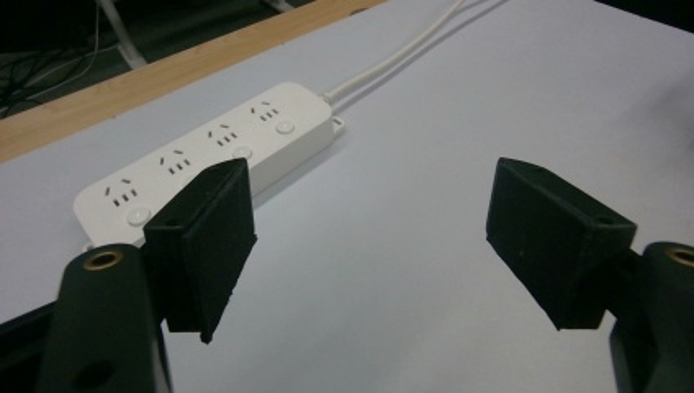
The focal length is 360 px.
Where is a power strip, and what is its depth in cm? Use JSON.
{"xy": [280, 126], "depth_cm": 28.8}
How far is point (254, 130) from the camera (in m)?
0.288
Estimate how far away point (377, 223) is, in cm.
27.5
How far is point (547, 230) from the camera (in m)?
0.085
